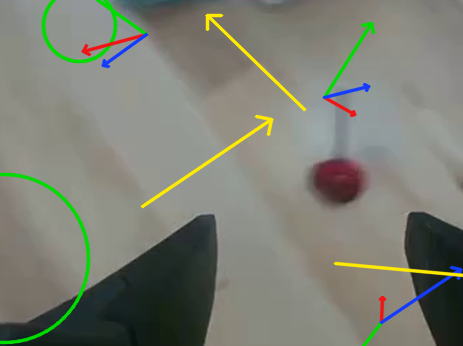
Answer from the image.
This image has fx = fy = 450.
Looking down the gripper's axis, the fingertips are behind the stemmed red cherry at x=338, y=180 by 3 in.
